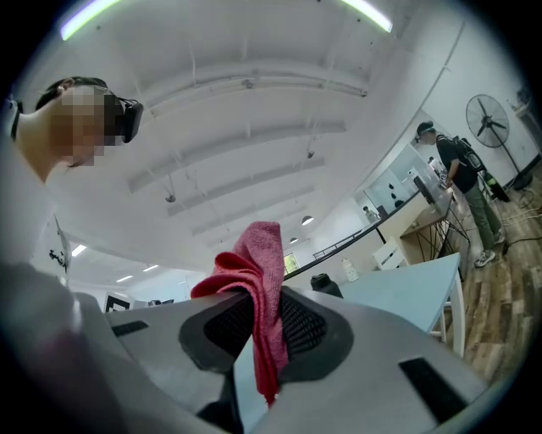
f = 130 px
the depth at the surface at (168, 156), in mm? 1869mm
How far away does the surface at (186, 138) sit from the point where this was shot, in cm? 179.2cm
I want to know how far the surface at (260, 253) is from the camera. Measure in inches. 3.9in
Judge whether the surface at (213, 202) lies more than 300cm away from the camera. yes
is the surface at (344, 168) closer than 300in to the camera yes
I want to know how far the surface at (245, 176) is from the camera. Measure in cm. 350.1cm
